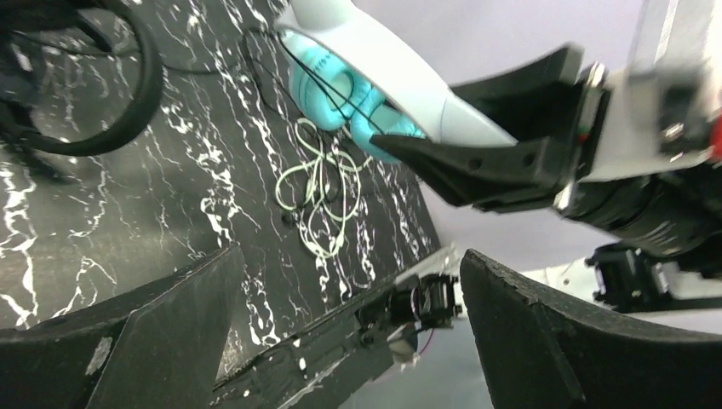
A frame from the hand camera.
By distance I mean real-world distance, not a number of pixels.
distance the point at column 421, row 142 to the point at column 685, row 88 ... 12.9 centimeters.
camera depth of the point at column 421, row 142 ... 23.2 centimeters.
the point at column 685, row 88 camera depth ... 12.6 centimeters.
closest to lens, the point at column 215, row 232 or the point at column 369, row 302 ... The point at column 215, row 232.
the point at column 369, row 302 to the point at column 693, row 244 straight line ... 47.4 centimeters.
the point at column 173, row 224 vs the point at column 693, row 244 closest ... The point at column 693, row 244.
the point at column 403, row 65 camera distance ... 21.0 centimeters.
